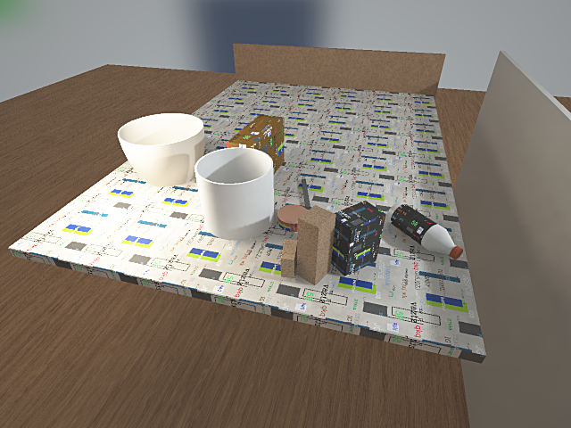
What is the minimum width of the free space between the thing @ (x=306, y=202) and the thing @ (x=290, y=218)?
approximately 32 millimetres
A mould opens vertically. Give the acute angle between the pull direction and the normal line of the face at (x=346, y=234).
approximately 89 degrees
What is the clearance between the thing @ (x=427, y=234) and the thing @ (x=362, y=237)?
approximately 115 millimetres
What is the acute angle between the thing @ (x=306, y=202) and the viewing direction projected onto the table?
approximately 2 degrees
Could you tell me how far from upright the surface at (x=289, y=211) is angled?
approximately 90 degrees
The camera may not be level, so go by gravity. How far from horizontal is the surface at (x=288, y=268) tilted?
approximately 90 degrees
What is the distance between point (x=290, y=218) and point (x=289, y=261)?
approximately 175 millimetres
